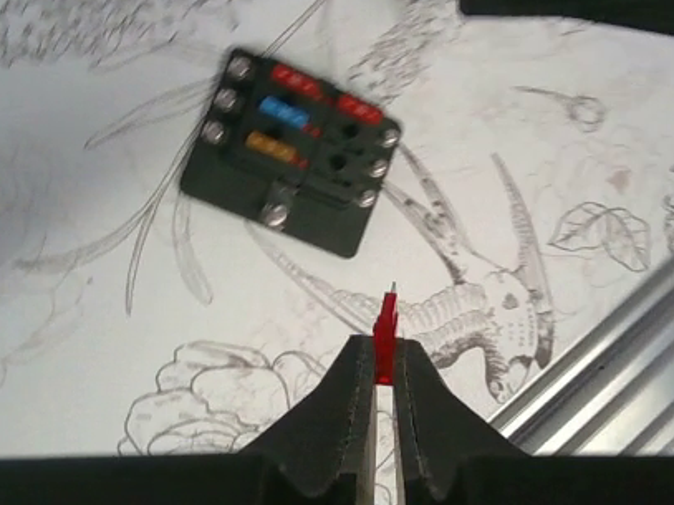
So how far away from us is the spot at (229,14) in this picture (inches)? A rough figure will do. 12
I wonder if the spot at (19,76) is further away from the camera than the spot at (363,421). Yep
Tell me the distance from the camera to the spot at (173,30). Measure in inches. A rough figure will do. 11
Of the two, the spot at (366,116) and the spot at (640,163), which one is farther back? spot at (640,163)
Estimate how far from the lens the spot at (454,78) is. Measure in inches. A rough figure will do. 13
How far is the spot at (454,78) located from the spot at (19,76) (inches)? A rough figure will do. 8
